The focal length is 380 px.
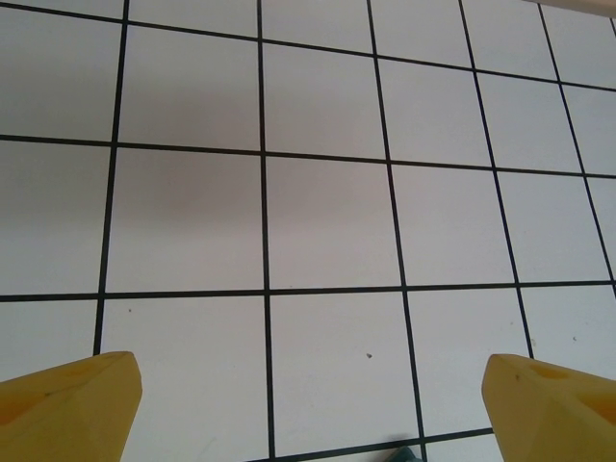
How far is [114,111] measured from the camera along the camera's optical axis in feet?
0.848

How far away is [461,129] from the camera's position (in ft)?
1.079

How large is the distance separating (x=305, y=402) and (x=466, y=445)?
11.6 centimetres

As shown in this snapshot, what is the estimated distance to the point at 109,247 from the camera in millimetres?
234

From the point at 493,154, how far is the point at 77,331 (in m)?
0.340

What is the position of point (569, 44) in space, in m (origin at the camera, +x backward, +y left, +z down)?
(-0.396, -0.276, -0.198)

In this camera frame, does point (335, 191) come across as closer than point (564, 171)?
Yes

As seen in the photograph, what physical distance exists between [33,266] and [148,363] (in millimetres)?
89

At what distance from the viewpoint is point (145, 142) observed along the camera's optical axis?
0.258m

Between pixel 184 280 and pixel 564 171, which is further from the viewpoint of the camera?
pixel 564 171

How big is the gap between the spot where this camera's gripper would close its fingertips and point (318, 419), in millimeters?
165

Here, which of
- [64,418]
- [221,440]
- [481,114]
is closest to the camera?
[64,418]

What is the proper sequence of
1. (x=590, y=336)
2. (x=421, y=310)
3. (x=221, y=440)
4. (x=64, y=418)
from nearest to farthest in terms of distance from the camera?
(x=64, y=418) → (x=221, y=440) → (x=421, y=310) → (x=590, y=336)

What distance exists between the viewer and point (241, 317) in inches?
9.54

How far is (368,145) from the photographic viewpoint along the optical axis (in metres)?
0.300

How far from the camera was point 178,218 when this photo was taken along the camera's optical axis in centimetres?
24.9

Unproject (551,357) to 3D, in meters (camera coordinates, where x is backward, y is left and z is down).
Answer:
(-0.289, -0.188, 0.095)

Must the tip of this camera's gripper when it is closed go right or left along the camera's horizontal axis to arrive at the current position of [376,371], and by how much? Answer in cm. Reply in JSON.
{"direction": "right", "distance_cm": 4.6}

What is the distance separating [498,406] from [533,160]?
32.0 centimetres

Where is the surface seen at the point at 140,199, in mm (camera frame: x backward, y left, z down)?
(-247, 108, -22)

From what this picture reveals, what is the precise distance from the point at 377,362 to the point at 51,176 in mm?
243

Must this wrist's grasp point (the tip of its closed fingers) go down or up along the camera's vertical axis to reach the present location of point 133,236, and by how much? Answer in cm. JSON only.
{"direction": "up", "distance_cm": 3.2}

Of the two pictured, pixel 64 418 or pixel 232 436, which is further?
pixel 232 436

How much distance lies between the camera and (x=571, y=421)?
0.208ft

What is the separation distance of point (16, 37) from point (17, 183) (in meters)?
0.107

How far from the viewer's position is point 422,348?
0.873ft

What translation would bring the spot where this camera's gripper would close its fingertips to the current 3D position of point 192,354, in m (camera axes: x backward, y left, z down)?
(-0.136, 0.070, 0.039)
